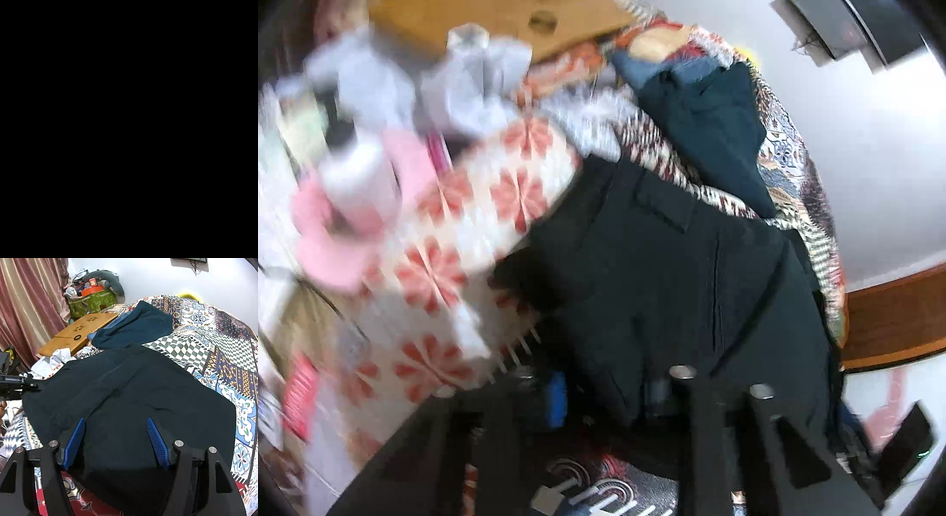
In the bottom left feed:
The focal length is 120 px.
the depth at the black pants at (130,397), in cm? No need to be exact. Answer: From where the picture was taken, the black pants at (130,397) is about 17 centimetres away.
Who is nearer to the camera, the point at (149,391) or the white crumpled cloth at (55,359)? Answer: For the point at (149,391) versus the white crumpled cloth at (55,359), closer to the camera is the point at (149,391).
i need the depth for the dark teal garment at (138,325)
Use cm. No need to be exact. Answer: The camera sees the dark teal garment at (138,325) at a depth of 45 centimetres.
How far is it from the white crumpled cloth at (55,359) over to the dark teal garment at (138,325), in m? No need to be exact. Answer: The estimated distance from the dark teal garment at (138,325) to the white crumpled cloth at (55,359) is 0.39 metres.
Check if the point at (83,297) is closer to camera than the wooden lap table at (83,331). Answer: no
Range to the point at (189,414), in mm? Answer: In camera coordinates, the point at (189,414) has a depth of 139 millimetres.
